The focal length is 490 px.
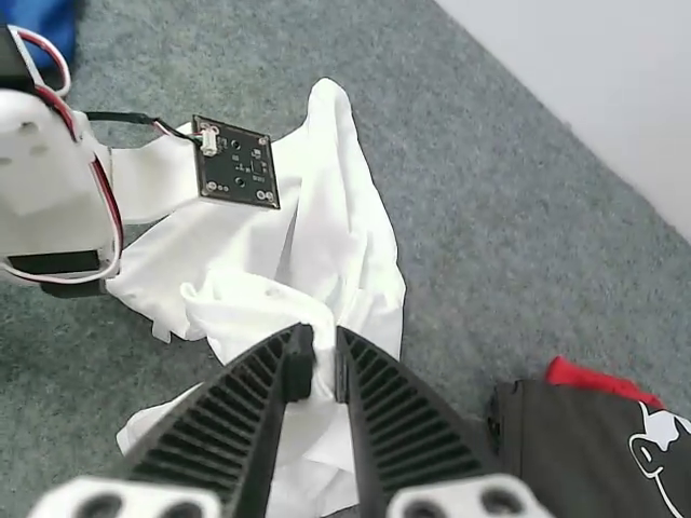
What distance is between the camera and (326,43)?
434 mm

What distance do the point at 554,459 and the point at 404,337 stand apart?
0.418 ft

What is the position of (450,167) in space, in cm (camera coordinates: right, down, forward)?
(8.4, -8.1, 43.3)

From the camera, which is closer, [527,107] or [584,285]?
[584,285]

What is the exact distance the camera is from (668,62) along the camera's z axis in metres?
0.40

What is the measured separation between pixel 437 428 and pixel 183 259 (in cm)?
25.1

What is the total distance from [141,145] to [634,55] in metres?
0.41

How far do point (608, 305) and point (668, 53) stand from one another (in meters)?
0.22

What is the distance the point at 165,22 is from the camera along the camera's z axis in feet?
1.28

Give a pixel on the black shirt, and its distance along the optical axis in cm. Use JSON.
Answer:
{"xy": [583, 454], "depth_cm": 32.5}

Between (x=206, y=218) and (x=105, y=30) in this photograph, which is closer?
(x=206, y=218)

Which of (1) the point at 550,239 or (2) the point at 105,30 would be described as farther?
(1) the point at 550,239

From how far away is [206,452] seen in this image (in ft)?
0.28

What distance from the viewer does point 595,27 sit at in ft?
1.38

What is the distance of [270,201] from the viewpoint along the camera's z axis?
0.22 m

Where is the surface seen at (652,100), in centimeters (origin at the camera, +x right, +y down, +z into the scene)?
(26.2, -14.0, 43.1)

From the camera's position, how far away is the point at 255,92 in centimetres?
39.7

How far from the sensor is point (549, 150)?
1.560 feet
